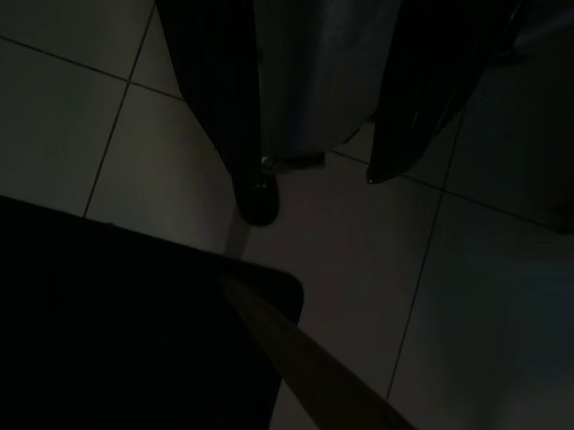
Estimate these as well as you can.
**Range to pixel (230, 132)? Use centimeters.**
8 cm

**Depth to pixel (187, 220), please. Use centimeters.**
62 cm

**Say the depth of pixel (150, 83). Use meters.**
0.62 m

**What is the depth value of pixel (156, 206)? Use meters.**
0.62 m

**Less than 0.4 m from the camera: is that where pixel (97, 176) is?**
no

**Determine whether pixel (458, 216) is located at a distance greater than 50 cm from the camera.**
yes

